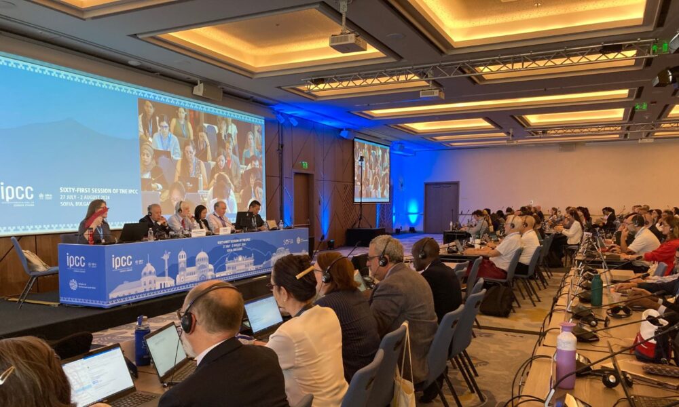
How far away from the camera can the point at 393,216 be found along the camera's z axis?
18516 mm

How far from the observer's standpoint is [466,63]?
23.4 feet

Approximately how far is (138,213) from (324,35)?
409 cm

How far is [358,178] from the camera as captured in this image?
14.6 meters

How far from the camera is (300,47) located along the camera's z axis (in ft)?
25.2

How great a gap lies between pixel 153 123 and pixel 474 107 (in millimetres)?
7010

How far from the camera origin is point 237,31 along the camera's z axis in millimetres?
6949

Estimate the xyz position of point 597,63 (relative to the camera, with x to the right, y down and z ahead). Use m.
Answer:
(4.29, -2.33, 7.78)

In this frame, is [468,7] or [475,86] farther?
[475,86]

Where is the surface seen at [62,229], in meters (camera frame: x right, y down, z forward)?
(-3.85, 0.36, 6.51)

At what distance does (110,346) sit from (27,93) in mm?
5541

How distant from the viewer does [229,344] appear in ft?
4.91

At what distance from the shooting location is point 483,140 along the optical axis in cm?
1642

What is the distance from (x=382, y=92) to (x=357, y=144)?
5.28m

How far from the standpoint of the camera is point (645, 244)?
21.7 feet

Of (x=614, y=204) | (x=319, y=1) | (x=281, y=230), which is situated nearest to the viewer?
(x=319, y=1)

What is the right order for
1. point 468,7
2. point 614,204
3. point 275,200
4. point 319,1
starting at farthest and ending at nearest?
point 614,204 → point 275,200 → point 468,7 → point 319,1

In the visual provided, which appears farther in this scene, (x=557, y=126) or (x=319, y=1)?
(x=557, y=126)

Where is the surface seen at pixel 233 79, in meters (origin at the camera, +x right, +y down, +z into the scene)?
(-1.86, -2.17, 8.20)

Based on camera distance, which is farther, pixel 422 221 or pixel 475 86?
pixel 422 221

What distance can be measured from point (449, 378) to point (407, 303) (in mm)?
1561

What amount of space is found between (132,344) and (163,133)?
6372 mm

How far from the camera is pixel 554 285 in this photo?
27.8 feet
